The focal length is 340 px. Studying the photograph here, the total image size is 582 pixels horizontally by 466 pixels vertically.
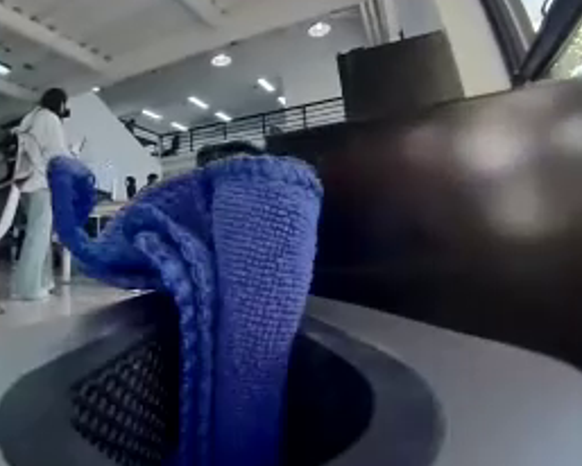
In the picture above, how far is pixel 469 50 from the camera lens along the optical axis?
161.3 centimetres

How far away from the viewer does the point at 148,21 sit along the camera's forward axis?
3.17 metres

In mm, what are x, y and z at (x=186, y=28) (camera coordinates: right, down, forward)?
(-1225, -2434, 3455)

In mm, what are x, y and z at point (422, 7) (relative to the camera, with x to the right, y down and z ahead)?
(1023, -1524, 2064)

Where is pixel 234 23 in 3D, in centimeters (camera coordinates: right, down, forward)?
(-59.1, -234.7, 332.3)

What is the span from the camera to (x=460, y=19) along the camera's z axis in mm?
1611

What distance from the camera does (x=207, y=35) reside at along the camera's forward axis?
3.44 m

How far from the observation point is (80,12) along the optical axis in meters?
2.76

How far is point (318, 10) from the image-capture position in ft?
9.97

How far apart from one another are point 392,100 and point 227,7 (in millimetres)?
3113

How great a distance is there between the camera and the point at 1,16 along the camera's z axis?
2324 mm

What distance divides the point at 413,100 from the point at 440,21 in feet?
3.57

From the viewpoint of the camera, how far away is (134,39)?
3.50 m

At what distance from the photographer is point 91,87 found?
4125mm
